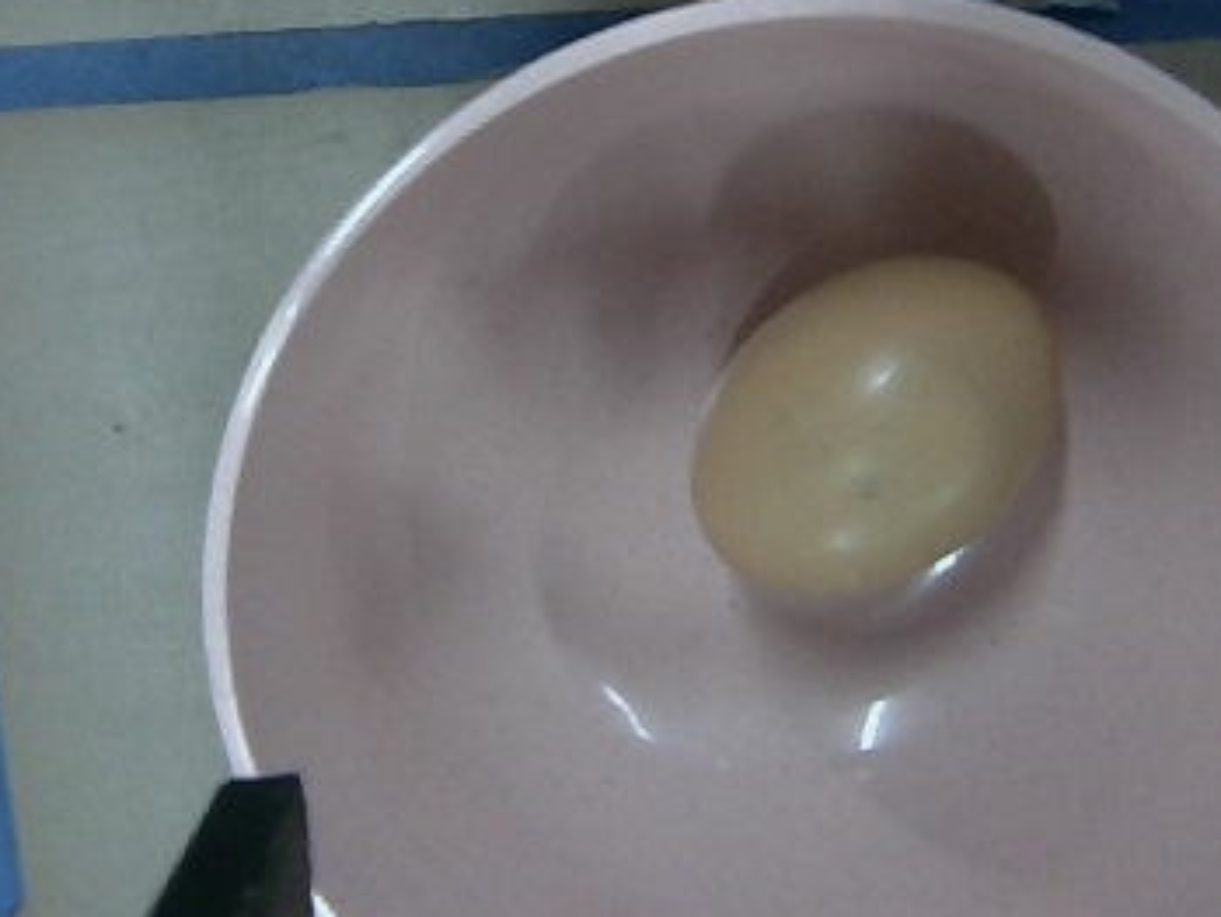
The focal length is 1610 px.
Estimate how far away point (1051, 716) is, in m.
0.24
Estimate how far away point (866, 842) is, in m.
0.25
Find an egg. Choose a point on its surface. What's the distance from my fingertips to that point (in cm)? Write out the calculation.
Where the fingertips would meet: at (790, 810), depth ~ 16.0 cm
Egg: at (877, 427), depth ~ 21.8 cm
Ahead = object depth - fingertip depth = 21.8 - 16.0 = 5.8 cm
Right of the fingertips ~ 1.6 cm
Down from the fingertips ~ -3.1 cm
Total distance = sqrt(ahead**2 + right**2 + down**2) = sqrt(5.8**2 + 1.6**2 + (-3.1)**2) = 6.8 cm
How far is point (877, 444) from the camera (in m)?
0.22
